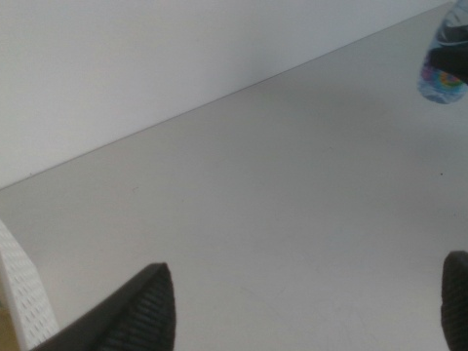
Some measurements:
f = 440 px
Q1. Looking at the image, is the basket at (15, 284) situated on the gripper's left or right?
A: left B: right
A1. A: left

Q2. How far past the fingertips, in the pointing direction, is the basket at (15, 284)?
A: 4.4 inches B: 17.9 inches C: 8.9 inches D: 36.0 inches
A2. C: 8.9 inches

